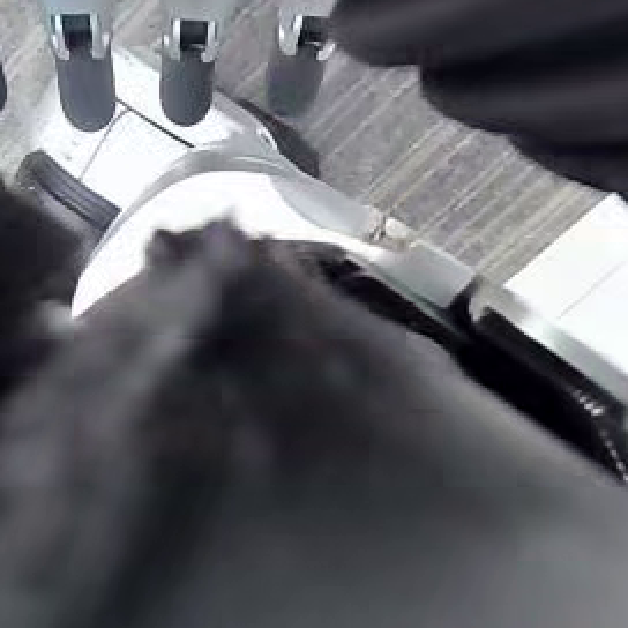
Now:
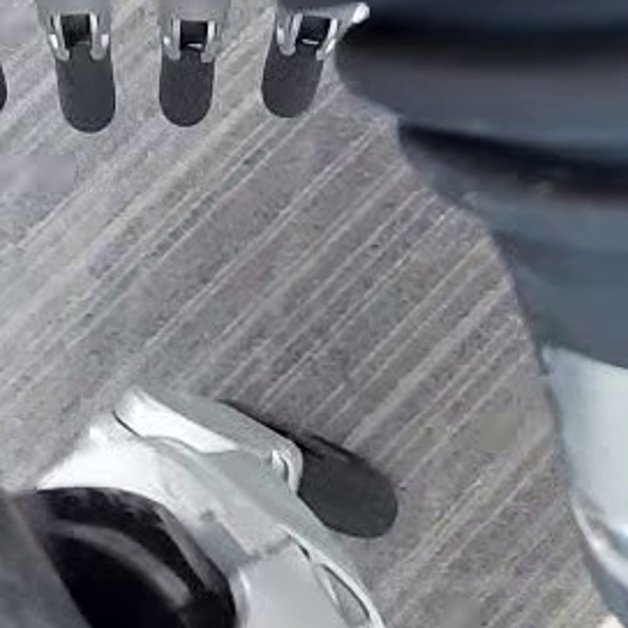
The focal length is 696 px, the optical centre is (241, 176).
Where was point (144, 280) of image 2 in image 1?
out of view
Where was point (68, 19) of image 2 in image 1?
on the gripper
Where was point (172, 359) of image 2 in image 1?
hidden
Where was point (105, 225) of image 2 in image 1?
out of view
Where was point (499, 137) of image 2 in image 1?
on the gripper
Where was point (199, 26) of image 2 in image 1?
on the gripper
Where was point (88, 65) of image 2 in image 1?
on the gripper
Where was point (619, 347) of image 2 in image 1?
on the gripper
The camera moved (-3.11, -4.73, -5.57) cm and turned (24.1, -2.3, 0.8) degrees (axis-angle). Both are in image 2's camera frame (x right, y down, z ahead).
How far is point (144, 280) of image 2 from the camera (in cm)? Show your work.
Same point in image 1: out of view, so can't triangulate
Estimated depth ≈ 59.0 cm
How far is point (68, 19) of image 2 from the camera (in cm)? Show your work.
Same point in image 1: it moves with the camera, so can't triangulate
Estimated depth ≈ 16.2 cm
